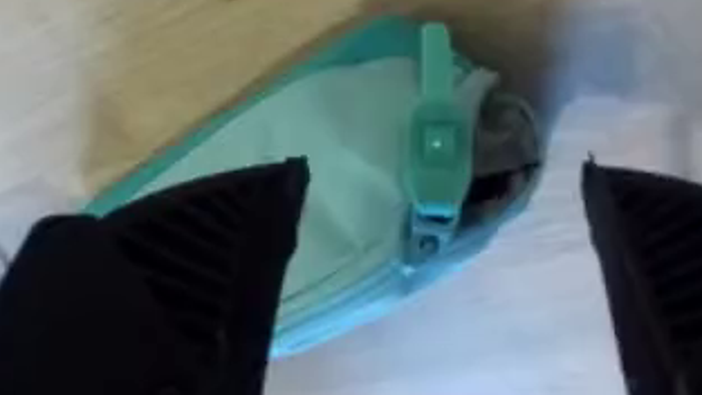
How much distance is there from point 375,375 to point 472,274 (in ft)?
0.263

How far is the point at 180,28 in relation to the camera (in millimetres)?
310

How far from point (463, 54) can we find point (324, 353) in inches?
6.61

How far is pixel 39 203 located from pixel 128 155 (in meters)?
0.064

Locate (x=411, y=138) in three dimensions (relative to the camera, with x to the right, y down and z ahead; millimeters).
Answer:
(17, -16, 222)

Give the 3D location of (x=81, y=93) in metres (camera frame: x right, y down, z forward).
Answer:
(-0.109, -0.043, 0.347)

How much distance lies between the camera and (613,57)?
0.255m

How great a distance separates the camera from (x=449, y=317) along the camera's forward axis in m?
0.344

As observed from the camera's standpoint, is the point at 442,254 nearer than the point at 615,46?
Yes

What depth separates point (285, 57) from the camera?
11.86 inches

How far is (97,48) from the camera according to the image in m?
0.330

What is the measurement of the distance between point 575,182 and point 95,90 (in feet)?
0.640

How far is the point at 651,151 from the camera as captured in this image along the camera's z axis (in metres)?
0.269

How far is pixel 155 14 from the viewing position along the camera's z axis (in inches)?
12.24

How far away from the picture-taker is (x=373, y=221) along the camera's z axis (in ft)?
0.743

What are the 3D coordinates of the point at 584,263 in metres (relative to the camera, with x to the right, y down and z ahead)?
(0.087, 0.025, 0.304)

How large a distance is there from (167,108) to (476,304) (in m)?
0.147

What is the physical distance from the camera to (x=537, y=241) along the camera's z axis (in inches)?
12.07

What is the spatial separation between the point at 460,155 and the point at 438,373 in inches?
6.86
